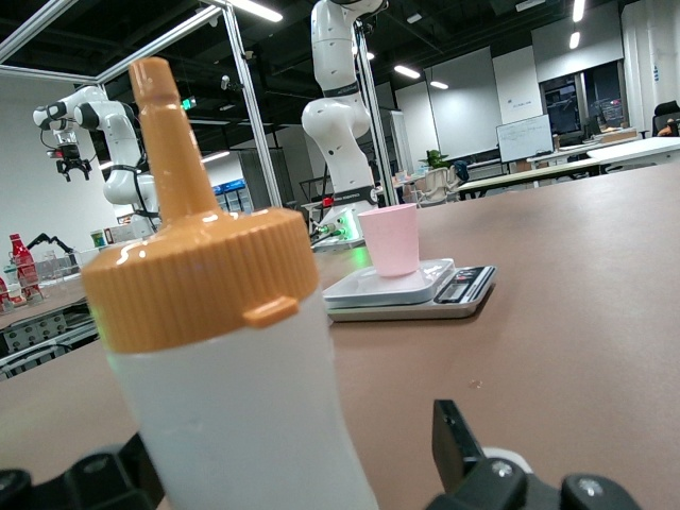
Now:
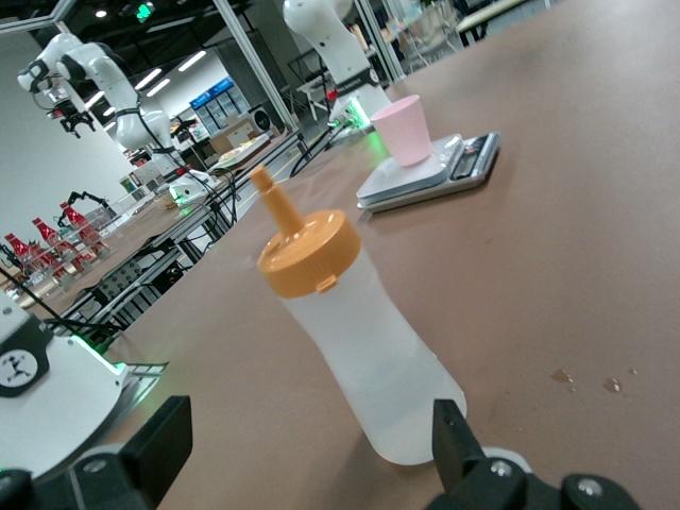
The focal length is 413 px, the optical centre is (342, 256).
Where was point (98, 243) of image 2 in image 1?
[33, 287]
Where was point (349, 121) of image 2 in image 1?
[338, 231]
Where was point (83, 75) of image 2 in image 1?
[95, 125]
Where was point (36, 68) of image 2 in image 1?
[54, 108]
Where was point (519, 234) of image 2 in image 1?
[517, 385]
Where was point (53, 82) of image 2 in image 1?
[67, 125]
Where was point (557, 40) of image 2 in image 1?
[556, 208]
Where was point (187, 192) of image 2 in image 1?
hidden
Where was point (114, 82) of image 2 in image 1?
[122, 138]
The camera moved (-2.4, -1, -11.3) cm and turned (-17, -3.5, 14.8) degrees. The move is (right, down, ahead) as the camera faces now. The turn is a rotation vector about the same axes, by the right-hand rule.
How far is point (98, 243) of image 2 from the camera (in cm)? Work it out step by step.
Same point in image 1: (33, 287)
Lens distortion: small
Corrected for the turn = (33, 287) rotated by (17, 3.5, -14.8) degrees = (74, 238)
Parallax in x = 74 - 98 = -24 px
Pixels from centre = 74 - 342 = -268 px
Depth = (focal length · move right - pixels from centre · move ahead) / parallax = (413 · (-2.4) - (-268) · (-11.3)) / (-24) = (-991.2 - 3028.4) / (-24) = -4019.6 / (-24) = 167.5 cm
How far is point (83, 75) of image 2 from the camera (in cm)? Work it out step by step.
Same point in image 1: (95, 125)
Lens distortion: small
Corrected for the turn = (95, 125) rotated by (17, 3.5, -14.8) degrees = (57, 57)
Parallax in x = 57 - 83 = -26 px
Pixels from centre = 57 - 342 = -285 px
Depth = (focal length · move right - pixels from centre · move ahead) / parallax = (413 · (-2.4) - (-285) · (-11.3)) / (-26) = (-991.2 - 3220.5) / (-26) = -4211.7 / (-26) = 162.0 cm
